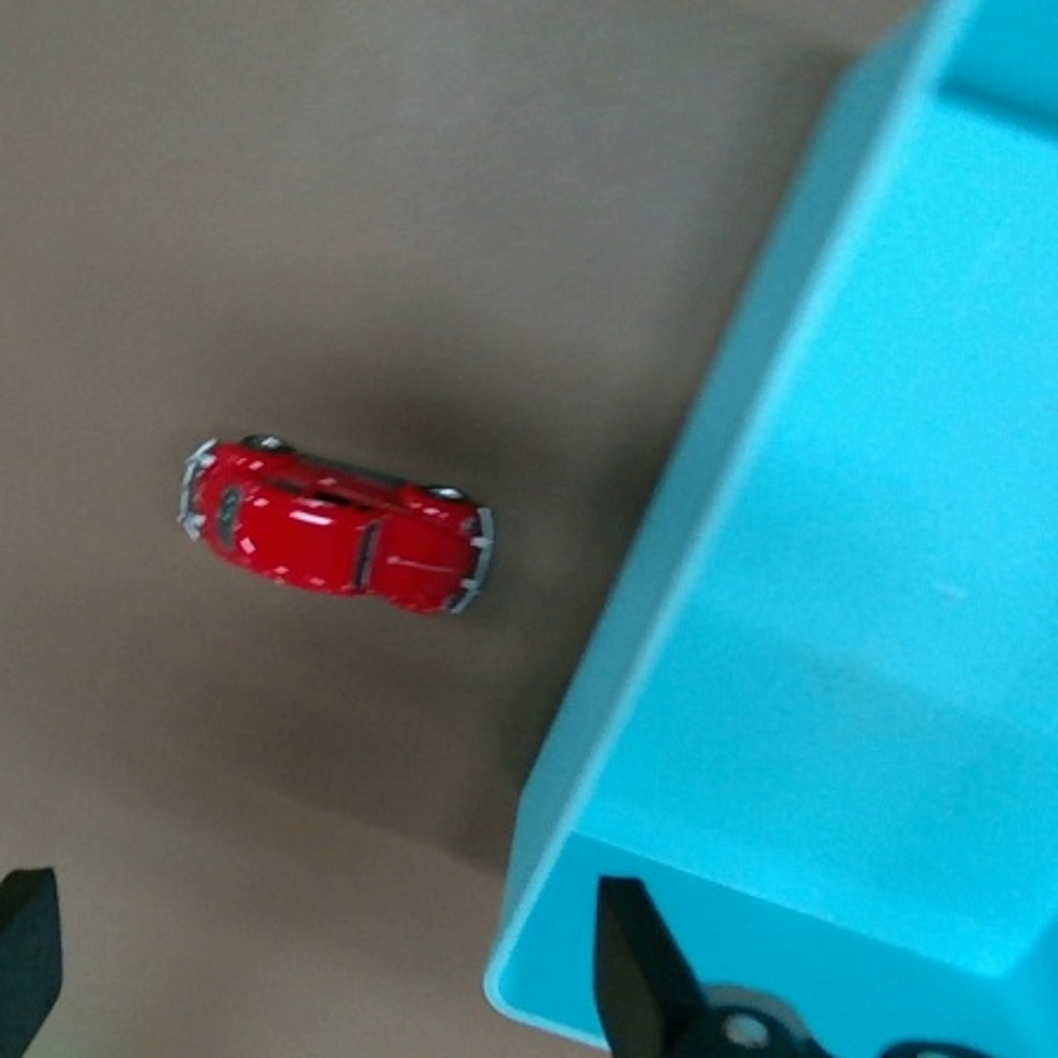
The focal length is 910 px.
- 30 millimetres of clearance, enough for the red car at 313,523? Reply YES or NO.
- NO
